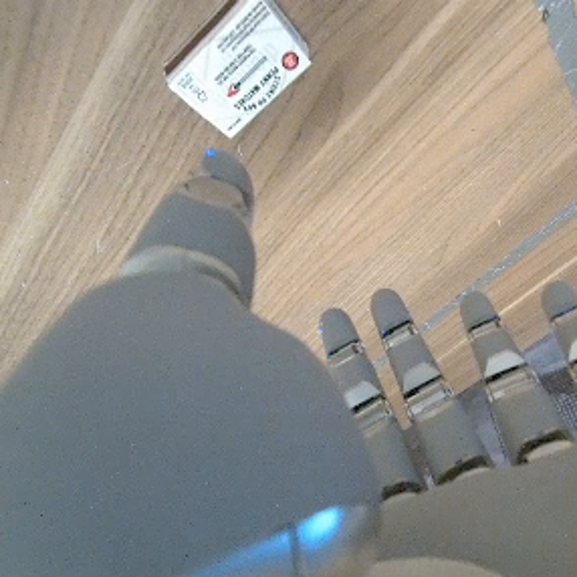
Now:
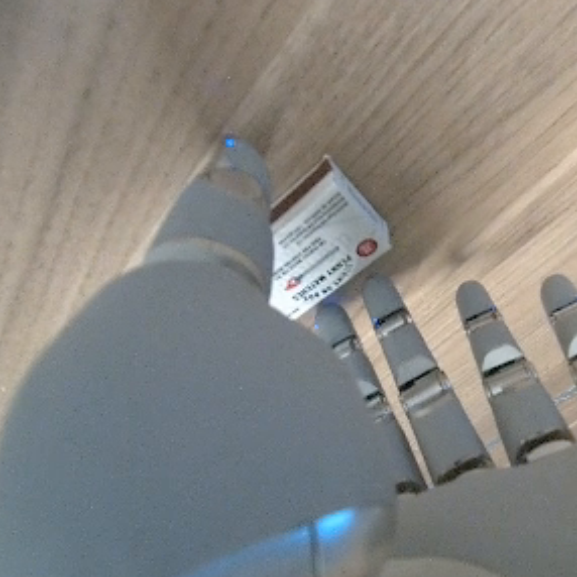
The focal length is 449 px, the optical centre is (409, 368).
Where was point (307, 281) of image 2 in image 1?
[244, 90]
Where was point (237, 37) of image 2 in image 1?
out of view
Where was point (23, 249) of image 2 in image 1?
[18, 38]
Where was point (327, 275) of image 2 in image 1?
[260, 85]
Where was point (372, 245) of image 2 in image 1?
[294, 58]
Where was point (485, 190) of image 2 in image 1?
[389, 22]
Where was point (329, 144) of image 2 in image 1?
out of view
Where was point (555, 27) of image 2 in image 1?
out of view
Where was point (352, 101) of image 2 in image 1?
out of view
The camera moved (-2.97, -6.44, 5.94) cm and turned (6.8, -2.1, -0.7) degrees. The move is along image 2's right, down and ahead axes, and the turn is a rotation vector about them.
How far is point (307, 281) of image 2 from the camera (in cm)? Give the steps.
Same point in image 1: (244, 90)
Lens distortion: small, but non-square pixels can throw off triangulation
Depth by eye ~ 16.2 cm
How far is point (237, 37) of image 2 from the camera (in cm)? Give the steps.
Same point in image 1: out of view, so can't triangulate
Depth by eye ~ 10.9 cm
